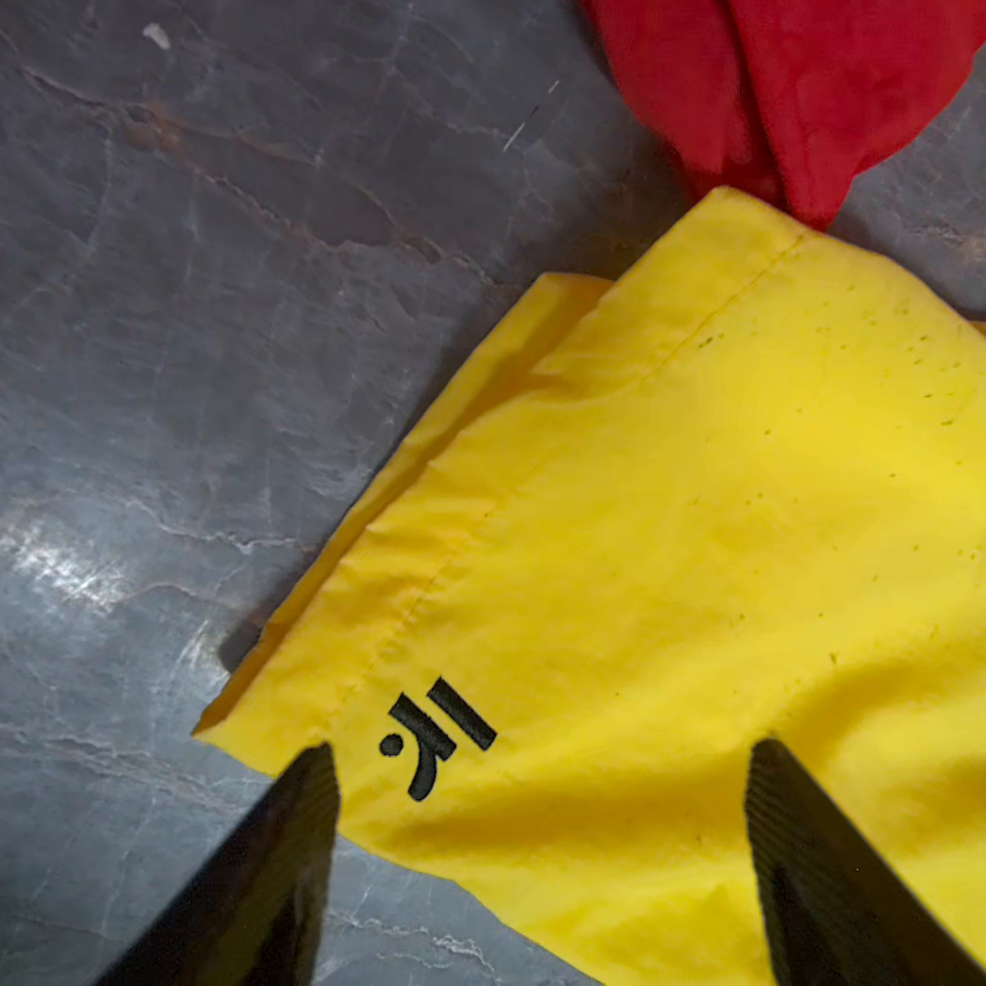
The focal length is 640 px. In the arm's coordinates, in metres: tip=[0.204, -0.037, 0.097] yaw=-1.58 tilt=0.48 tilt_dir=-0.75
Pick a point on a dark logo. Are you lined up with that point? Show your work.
Dark logo: at (435, 734)
Going straight down, the gripper lands at: (427, 574)
Offset right in the image ≈ 0.000 m
Offset up in the image ≈ -0.044 m
Image right, in the arm's axes = (cos(yaw), sin(yaw)) = (cos(-1.58), sin(-1.58)) = (-0.009, -1.000)
Image up, in the arm's axes = (-sin(yaw), cos(yaw)) = (1.000, -0.009)
Move = offset right × image right + offset up × image up = 0.000 × (-0.009, -1.000) + (-0.044) × (1.000, -0.009) = (-0.044, 0.000) m
Goal = tip + move = (0.204, -0.037) + (-0.044, 0.000) = (0.160, -0.037) m
Distance to move = √((-0.044)² + 0.000²) = 0.044 m
Lined up (within 0.02 m)? 0.044 ≥ 0.02, so no
